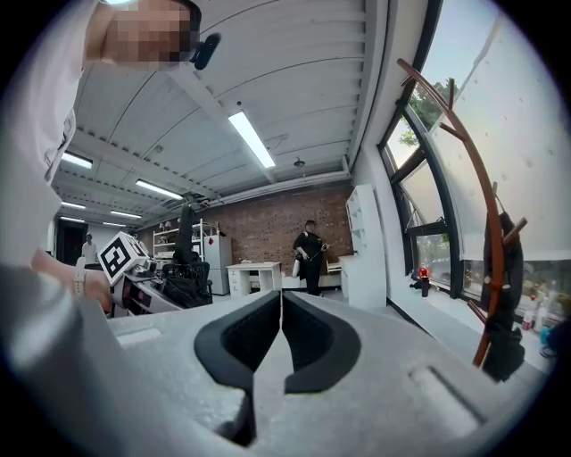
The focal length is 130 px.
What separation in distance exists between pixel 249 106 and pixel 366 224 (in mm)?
2335

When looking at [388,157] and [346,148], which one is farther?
[346,148]

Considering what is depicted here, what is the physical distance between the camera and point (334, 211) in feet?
10.005

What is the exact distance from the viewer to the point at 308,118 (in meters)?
1.703

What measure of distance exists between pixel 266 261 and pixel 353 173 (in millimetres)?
3018

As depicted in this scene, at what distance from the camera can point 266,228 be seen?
3.464 metres

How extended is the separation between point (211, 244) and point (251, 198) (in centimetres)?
163.5

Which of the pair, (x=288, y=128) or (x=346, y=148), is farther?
(x=346, y=148)

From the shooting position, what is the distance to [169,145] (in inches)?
67.72

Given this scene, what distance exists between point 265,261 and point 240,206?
1686 millimetres

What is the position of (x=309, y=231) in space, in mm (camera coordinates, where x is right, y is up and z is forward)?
(565, -116, 2726)

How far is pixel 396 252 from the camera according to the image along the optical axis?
1605 millimetres

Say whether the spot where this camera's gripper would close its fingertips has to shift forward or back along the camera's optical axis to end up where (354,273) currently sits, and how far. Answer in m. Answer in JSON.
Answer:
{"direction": "forward", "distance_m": 1.692}

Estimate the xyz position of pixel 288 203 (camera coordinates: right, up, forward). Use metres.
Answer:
(0.178, 0.584, 3.387)

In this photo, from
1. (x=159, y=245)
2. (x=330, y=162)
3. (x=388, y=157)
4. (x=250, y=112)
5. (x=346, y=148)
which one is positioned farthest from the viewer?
(x=159, y=245)

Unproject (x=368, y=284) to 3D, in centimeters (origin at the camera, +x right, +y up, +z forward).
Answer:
(129.4, -86.5, 170.2)

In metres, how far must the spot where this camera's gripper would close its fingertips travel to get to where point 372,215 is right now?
2.190

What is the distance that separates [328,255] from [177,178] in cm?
397.5

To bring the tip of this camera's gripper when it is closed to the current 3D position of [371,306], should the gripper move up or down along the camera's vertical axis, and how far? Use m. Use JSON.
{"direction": "down", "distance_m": 1.171}

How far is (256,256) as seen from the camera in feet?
11.291

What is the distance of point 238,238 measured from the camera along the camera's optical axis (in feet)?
11.949

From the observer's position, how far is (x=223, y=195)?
3936 mm

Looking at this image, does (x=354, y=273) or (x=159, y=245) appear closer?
(x=354, y=273)

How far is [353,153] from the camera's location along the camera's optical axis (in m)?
2.290

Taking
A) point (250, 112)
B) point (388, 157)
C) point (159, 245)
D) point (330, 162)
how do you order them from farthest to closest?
1. point (159, 245)
2. point (330, 162)
3. point (388, 157)
4. point (250, 112)

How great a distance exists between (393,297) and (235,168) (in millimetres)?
3835

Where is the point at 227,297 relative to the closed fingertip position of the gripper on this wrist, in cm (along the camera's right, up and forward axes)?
(-131.2, -168.3, 280.2)
